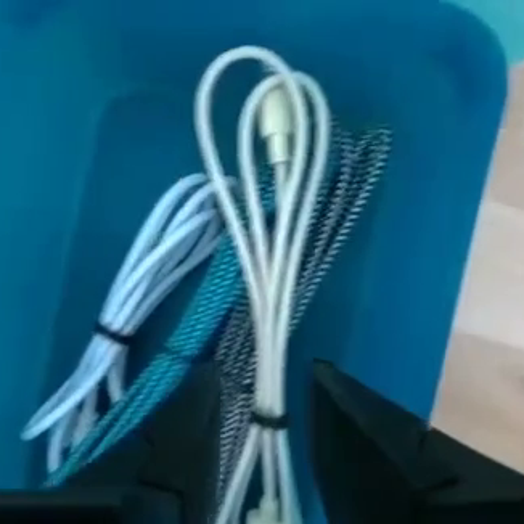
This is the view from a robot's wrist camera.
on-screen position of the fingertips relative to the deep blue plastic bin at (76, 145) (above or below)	below
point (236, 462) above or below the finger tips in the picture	below
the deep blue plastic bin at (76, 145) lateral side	left
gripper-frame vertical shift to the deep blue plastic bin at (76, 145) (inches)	up 1.6
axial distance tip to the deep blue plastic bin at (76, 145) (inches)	3.6
